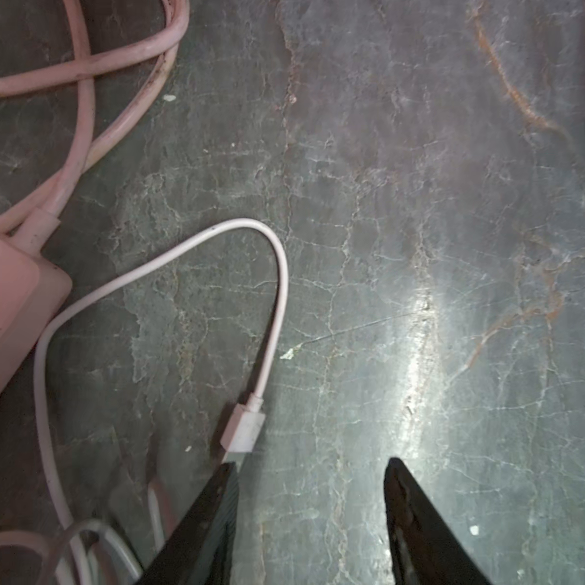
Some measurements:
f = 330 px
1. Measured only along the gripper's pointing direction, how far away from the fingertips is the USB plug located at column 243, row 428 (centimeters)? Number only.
5.0
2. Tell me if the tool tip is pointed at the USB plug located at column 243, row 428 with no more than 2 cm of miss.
no
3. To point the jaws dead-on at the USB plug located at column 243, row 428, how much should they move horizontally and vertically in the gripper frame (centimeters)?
left by 3.2, down by 3.8
